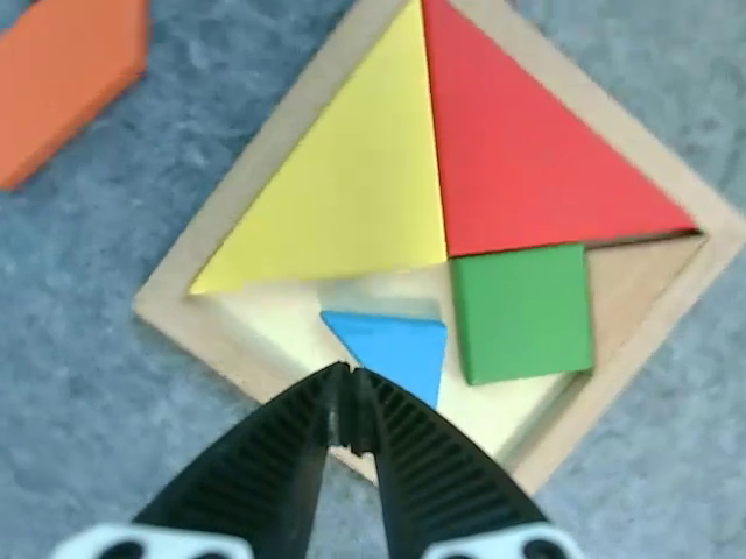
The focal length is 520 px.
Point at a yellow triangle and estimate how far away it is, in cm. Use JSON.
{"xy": [349, 198], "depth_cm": 13.5}
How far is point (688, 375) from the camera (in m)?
0.16
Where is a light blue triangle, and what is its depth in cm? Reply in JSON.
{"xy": [396, 344], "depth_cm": 14.4}
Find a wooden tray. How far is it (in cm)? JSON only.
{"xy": [634, 287], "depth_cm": 14.3}
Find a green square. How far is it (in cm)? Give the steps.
Position in the image: (520, 312)
Edge pixels: (457, 322), (589, 305)
Size in the image = √((589 − 457)² + (322 − 305)²) = 133 px
Actual size ≈ 3.5 cm
Depth = focal length × actual size ÷ size in the image = 520 × 3.5 ÷ 133 = 13.7 cm
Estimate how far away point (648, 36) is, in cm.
14.2
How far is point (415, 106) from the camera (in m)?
0.13
